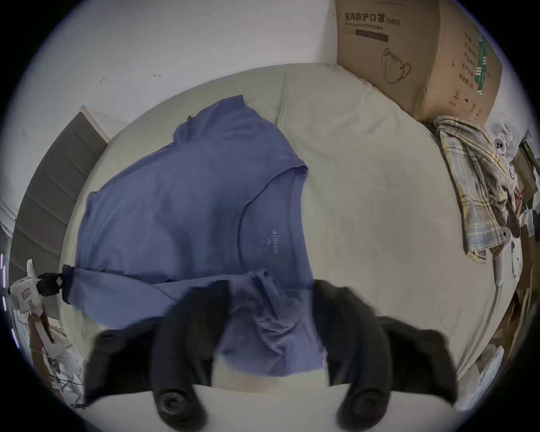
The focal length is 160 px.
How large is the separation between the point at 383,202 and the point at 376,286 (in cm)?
11.4

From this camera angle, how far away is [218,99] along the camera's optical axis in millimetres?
462

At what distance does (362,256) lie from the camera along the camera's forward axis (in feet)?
0.540

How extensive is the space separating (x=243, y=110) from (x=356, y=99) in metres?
0.315

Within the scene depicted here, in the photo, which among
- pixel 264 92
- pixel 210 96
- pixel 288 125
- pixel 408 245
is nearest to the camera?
pixel 408 245

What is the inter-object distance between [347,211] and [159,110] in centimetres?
106.7

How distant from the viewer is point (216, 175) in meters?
0.255

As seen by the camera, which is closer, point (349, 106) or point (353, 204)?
point (353, 204)

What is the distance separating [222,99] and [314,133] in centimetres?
41.2

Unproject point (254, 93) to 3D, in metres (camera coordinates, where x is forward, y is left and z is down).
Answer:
(0.425, 0.050, -0.405)

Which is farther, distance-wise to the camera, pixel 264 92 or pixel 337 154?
pixel 264 92

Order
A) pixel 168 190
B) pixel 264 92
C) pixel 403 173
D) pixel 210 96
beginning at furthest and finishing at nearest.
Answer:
pixel 210 96
pixel 264 92
pixel 168 190
pixel 403 173

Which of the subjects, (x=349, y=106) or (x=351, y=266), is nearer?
(x=351, y=266)

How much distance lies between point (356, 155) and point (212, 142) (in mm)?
263

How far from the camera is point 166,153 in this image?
31.5 centimetres

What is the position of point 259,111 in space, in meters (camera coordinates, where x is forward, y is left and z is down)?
(0.350, 0.026, -0.265)

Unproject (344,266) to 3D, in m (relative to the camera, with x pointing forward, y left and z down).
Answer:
(0.164, -0.086, 0.058)

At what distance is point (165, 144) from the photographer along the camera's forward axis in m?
0.379

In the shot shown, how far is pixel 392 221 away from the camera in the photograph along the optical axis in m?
0.174

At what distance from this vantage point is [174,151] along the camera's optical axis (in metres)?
0.312

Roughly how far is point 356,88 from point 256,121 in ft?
1.359

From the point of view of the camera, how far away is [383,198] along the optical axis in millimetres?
191

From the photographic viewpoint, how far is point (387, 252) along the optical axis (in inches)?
6.26
